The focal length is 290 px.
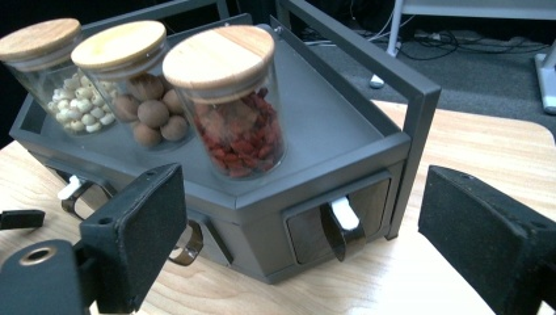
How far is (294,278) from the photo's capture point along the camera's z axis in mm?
265

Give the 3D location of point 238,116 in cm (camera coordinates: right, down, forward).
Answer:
(-2.3, -2.4, 16.3)

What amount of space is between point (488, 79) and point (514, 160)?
1.420 m

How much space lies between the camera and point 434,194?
0.088 m

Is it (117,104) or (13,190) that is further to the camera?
(13,190)

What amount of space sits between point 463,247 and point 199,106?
0.440 ft

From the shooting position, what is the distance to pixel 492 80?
55.98 inches

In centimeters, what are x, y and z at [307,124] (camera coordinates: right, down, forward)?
(2.4, -2.8, 23.6)

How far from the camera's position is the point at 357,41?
20.7cm

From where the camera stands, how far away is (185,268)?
0.287m

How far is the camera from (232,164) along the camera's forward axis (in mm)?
192

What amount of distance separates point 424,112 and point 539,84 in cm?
168.3

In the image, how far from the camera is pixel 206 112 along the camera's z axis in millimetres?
160

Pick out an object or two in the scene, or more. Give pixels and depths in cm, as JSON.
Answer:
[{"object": "jars", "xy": [230, 99], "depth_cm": 15.3}]

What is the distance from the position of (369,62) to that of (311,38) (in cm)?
191.1

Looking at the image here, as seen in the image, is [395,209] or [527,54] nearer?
[395,209]

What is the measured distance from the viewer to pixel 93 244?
0.200 ft

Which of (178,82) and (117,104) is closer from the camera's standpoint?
(178,82)
